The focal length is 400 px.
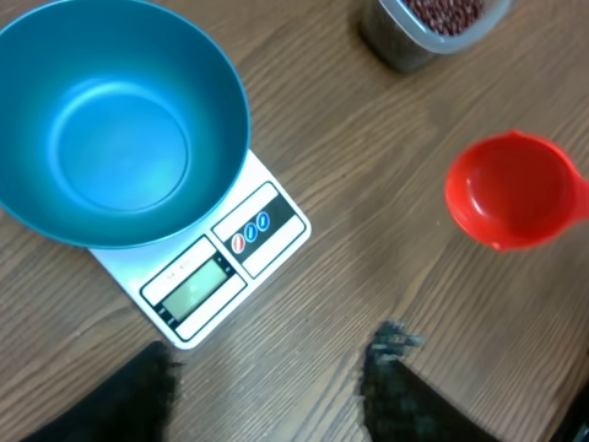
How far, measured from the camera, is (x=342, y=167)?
39.6 centimetres

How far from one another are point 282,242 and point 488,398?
0.254 metres

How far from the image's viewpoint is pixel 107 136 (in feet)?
0.961

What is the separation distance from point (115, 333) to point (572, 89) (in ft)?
1.946

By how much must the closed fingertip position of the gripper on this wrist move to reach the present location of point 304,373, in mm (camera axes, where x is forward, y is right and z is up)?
(247, 15, -97)

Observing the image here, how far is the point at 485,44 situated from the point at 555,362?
14.45 inches

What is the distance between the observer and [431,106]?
1.462ft

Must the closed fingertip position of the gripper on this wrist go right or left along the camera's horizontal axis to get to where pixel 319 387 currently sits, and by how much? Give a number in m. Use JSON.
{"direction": "right", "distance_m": 0.028}

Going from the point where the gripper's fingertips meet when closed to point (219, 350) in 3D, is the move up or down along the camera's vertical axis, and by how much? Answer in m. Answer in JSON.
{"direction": "down", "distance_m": 0.073}

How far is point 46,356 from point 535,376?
1.475ft

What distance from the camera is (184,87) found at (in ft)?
0.985

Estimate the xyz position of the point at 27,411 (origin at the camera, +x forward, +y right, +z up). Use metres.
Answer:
(0.275, -0.193, -0.138)

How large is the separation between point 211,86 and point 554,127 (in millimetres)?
428

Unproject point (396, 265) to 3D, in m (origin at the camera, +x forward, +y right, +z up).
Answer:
(0.391, 0.098, -0.043)

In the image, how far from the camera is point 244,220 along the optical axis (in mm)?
333

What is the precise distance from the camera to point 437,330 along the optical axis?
0.389 metres

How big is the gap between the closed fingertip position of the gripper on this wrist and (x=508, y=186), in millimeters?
193

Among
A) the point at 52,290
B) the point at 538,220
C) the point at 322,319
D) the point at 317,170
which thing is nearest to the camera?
the point at 538,220

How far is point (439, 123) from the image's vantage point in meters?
0.444

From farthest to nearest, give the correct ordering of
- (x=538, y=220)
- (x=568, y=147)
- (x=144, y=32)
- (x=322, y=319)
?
(x=568, y=147) > (x=322, y=319) > (x=144, y=32) > (x=538, y=220)

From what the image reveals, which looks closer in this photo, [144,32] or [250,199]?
[144,32]

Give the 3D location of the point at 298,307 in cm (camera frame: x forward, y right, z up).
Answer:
(35.3, 0.3, -7.6)

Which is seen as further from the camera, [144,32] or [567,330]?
[567,330]

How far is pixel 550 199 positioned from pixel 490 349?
0.239 metres

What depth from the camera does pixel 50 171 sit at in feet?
0.904

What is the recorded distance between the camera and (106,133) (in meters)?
0.293

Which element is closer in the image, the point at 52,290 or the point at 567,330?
the point at 52,290
